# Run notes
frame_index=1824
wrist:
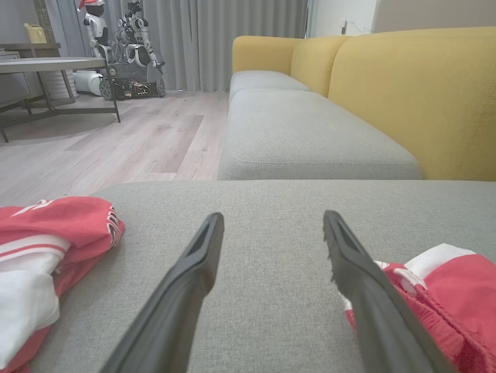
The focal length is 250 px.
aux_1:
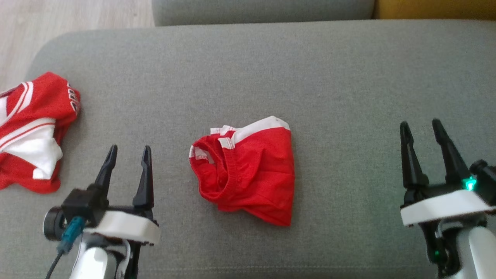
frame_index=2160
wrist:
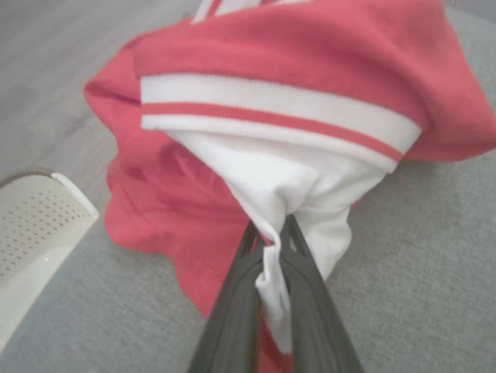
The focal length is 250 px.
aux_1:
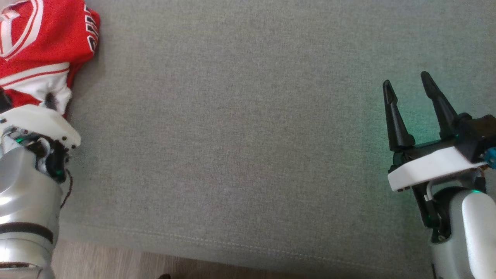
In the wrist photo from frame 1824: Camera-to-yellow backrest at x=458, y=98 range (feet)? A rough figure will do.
The depth is 2 feet.
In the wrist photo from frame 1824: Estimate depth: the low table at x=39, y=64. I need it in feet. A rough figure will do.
Estimated at 5 feet.
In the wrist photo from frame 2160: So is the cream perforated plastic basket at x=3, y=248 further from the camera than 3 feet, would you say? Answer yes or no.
No.
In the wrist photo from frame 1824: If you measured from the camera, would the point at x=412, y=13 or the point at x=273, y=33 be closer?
The point at x=412, y=13 is the nearer one.
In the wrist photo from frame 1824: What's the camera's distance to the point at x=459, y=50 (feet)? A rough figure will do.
About 2 feet.
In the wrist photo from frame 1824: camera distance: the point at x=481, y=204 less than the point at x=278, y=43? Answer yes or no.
Yes.
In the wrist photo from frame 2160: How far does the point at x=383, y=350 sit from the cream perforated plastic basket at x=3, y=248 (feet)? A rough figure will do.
I'd say 2 feet.
